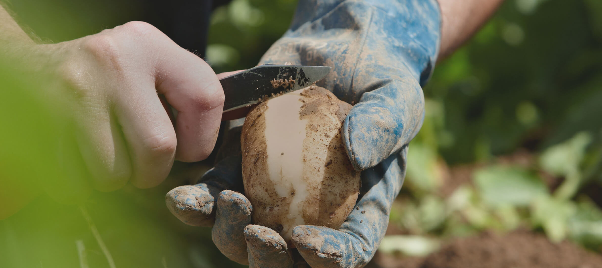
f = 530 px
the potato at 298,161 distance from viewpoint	30.2 cm
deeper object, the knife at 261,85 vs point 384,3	point 384,3
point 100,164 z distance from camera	27.2 cm
